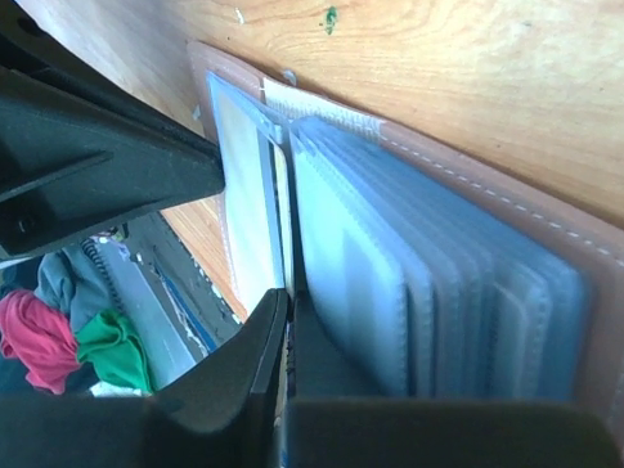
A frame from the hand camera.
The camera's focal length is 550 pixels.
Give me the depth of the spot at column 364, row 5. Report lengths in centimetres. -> about 9.9 cm
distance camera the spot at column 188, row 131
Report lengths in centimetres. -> about 18.5 cm
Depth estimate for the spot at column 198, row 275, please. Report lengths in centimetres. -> about 30.2 cm
